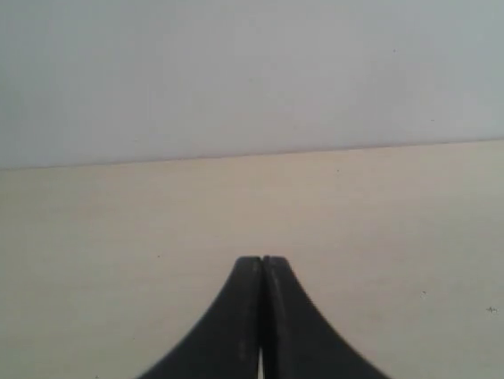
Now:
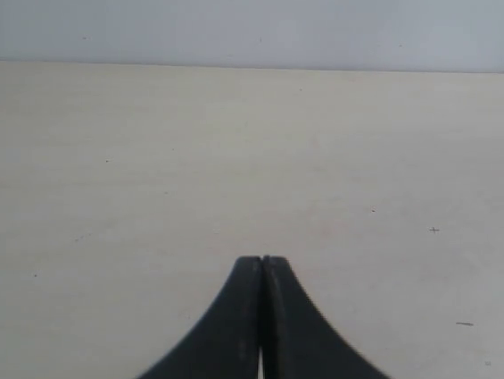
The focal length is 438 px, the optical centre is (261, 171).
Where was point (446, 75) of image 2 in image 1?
[483, 142]
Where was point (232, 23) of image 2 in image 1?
[267, 113]
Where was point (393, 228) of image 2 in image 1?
[448, 308]
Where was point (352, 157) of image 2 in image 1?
[396, 234]
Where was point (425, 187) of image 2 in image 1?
[476, 261]
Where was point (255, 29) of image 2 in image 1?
[289, 115]
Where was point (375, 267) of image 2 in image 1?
[432, 353]
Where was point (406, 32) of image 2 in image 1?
[436, 105]
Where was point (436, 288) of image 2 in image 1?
[501, 373]
